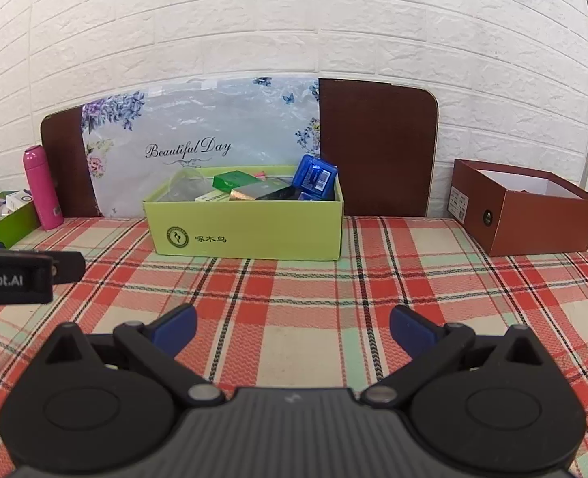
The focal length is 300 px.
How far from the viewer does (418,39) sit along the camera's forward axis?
0.41 meters

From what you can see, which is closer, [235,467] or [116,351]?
[235,467]

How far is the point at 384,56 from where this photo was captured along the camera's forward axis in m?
0.43

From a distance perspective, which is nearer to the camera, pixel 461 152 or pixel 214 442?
pixel 214 442

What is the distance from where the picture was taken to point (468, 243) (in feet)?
1.41

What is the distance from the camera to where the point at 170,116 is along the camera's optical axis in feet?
1.55

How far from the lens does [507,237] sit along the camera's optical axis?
0.37 meters

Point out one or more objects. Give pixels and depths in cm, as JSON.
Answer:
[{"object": "brown box", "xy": [526, 217], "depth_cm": 35.5}]

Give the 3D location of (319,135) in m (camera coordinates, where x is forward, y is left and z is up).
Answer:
(0.485, -0.043, 0.173)

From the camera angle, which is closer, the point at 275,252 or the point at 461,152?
the point at 275,252

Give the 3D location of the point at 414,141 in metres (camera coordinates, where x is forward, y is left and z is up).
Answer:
(0.477, -0.210, 0.169)

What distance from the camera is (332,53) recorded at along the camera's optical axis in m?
0.44

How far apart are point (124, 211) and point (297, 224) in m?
0.41

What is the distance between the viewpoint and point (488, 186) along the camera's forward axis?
0.39 metres

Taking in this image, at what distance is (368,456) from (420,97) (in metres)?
0.53

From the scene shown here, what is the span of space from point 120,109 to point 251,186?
1.053ft

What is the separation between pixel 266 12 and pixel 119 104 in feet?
1.04

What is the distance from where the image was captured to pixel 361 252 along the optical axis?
1.392 feet
